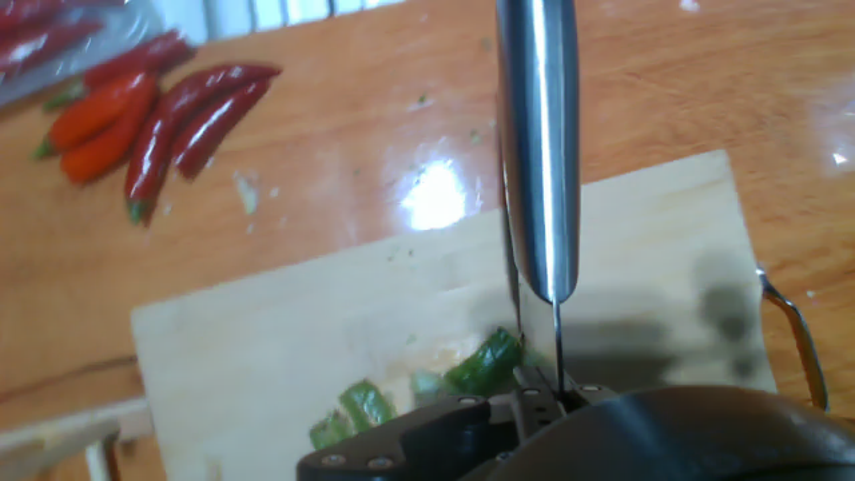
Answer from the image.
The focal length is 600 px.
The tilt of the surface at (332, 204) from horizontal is 0°.
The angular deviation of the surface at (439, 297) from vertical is 88°.
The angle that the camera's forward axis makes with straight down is 4°.
